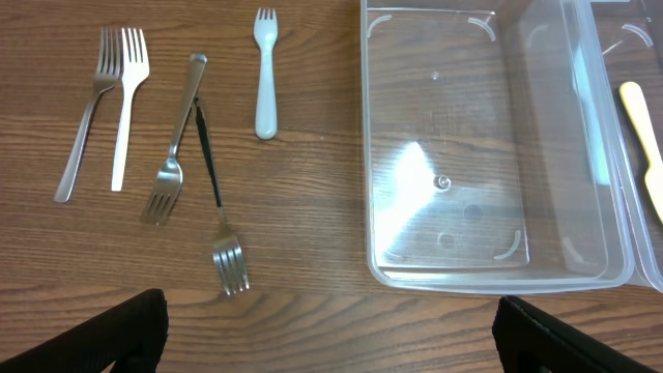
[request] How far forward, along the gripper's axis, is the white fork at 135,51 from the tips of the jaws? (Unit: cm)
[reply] About 31.4 centimetres
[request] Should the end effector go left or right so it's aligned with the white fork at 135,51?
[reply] Left
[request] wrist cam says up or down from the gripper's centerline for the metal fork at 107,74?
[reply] Up
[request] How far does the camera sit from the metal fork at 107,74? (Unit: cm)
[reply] About 35.0 centimetres
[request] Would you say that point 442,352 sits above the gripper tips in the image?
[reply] No
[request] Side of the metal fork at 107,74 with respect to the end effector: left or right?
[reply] Left
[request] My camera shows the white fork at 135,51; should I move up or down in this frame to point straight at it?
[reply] Up
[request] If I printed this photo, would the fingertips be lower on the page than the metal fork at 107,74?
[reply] Yes
